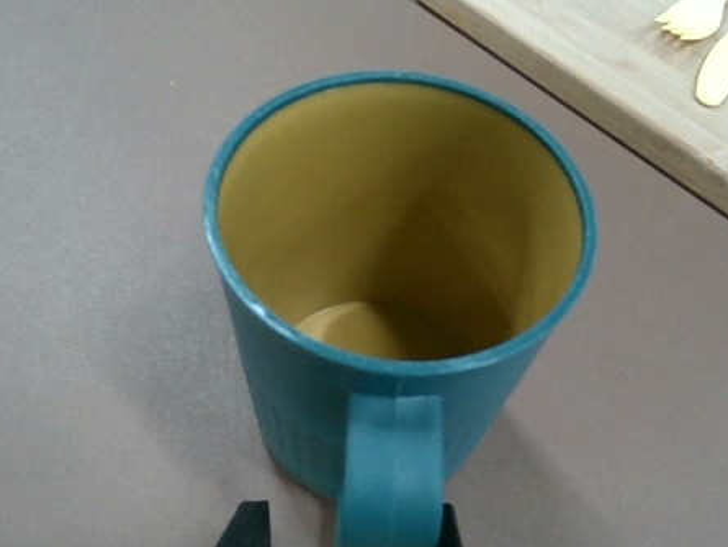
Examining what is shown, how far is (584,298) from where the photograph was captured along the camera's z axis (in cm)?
24.2

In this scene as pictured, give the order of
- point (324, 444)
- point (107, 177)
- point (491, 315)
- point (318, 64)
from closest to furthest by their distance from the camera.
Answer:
1. point (324, 444)
2. point (491, 315)
3. point (107, 177)
4. point (318, 64)

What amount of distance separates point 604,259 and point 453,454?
0.443ft

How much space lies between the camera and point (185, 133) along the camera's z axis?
0.283 metres

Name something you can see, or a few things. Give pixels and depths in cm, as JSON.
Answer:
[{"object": "cup", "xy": [396, 330], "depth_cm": 20.9}]

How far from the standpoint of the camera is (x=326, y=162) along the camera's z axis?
0.517 feet

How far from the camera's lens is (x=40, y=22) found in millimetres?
324

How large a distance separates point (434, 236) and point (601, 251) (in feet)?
0.374

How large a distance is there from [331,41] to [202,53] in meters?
0.064

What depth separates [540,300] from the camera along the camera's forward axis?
141mm

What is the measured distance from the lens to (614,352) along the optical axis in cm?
22.8

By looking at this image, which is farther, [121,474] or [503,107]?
[121,474]

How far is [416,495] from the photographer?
0.328 ft

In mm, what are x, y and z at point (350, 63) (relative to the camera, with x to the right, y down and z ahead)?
(-6, -103, 322)

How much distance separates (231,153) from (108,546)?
0.393 feet

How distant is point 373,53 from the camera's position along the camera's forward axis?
32.8 centimetres

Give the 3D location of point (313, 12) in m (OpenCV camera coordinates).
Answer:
(-0.026, -0.137, 0.346)

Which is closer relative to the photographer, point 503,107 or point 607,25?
point 503,107
